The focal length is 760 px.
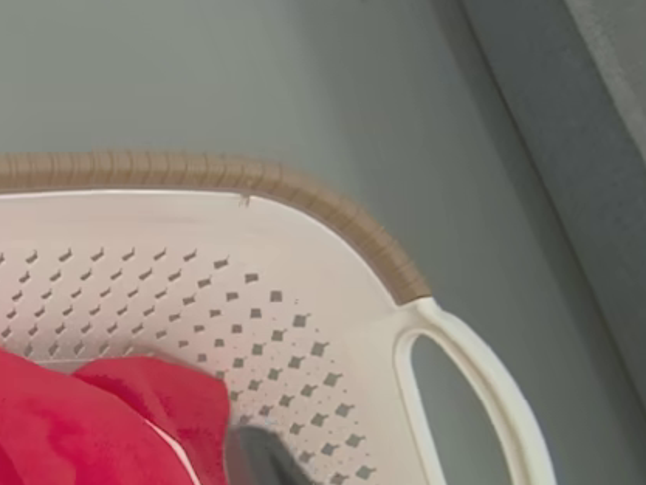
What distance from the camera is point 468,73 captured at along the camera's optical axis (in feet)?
1.982

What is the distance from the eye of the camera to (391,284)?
0.888 feet

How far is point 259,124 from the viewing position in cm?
50.7

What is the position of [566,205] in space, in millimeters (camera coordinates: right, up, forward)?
(125, 16, 462)

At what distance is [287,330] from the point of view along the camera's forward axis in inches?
11.70

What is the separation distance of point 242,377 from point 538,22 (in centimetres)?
25.3

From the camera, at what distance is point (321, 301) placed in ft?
0.941

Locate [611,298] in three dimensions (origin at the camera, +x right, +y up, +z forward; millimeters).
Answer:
(147, -32, 450)

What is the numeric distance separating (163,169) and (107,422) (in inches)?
3.47

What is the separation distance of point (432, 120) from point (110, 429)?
15.08 inches

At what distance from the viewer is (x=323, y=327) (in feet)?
0.949

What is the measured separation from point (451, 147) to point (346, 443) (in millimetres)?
321

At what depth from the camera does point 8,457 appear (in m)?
0.220

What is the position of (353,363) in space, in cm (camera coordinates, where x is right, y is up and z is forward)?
(1.2, -4.3, 28.2)

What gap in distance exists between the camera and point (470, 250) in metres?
0.530

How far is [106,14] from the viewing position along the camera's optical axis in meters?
0.496

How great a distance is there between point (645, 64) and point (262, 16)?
0.768ft
